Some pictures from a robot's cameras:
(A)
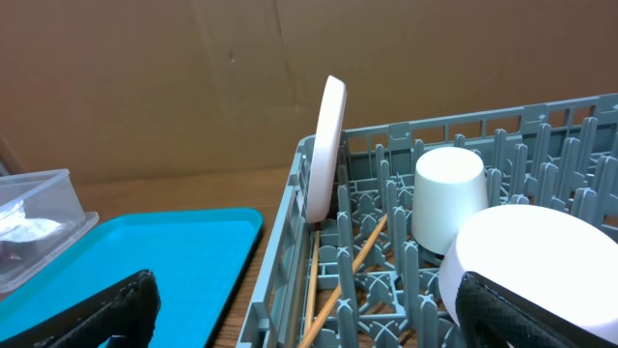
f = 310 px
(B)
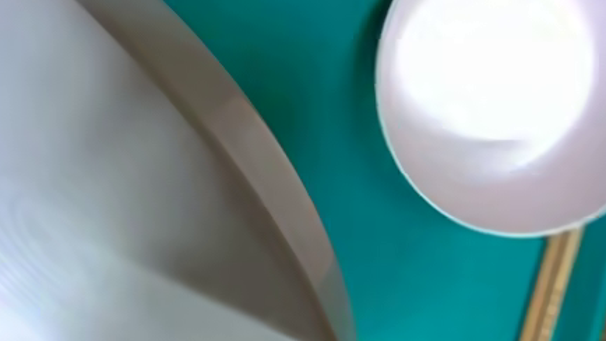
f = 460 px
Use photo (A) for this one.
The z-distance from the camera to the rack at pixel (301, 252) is 32.7 cm.
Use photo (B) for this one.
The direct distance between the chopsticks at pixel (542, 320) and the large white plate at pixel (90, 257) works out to 21.5 cm.
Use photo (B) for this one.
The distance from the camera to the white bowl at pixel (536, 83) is 20.1 cm.
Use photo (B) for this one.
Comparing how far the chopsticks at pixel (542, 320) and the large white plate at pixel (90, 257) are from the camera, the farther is the chopsticks.
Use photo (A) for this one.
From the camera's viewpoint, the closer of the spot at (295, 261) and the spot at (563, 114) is the spot at (295, 261).
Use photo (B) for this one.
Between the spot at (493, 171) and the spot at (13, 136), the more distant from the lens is the spot at (493, 171).
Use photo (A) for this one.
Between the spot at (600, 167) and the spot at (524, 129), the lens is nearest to the spot at (600, 167).
